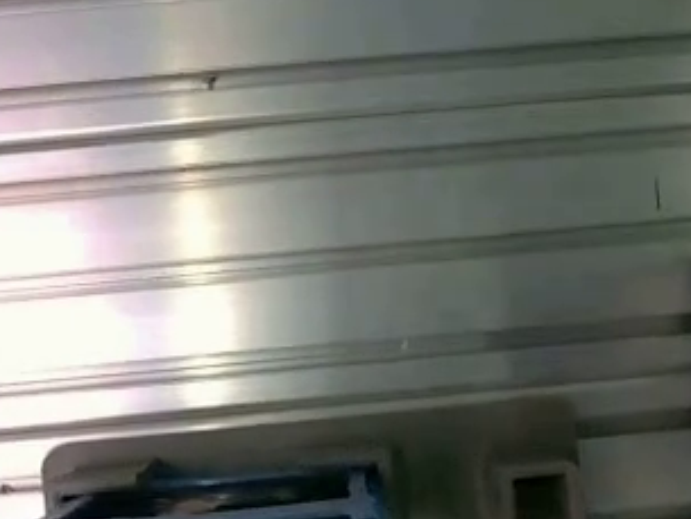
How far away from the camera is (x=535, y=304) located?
1.232 feet

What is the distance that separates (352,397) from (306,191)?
88mm

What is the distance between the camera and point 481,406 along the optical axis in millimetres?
369

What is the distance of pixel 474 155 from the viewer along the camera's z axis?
1.247 feet

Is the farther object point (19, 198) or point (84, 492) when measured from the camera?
point (19, 198)

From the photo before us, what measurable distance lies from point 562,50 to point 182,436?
0.227 meters

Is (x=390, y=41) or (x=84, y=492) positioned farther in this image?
(x=390, y=41)

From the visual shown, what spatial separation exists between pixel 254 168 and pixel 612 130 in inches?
6.00

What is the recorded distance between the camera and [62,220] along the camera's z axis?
379mm

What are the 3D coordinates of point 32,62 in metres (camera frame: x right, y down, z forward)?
(-0.132, -0.083, 0.383)

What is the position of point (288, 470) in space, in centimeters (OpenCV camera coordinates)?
(-2.2, 8.2, 35.0)

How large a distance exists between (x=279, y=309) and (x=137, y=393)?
6.9cm

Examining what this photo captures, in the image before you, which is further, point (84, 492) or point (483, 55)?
point (483, 55)

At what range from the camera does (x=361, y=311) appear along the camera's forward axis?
0.376m

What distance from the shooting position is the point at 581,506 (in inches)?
12.92

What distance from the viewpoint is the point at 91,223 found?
37.9 cm

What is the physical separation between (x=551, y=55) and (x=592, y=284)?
99 millimetres

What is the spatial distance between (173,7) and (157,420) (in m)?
0.174

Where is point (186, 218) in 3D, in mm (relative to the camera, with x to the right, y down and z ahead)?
(-66, -17, 379)

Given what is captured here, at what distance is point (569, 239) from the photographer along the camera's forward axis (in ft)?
1.238

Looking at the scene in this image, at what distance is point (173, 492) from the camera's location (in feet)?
1.079
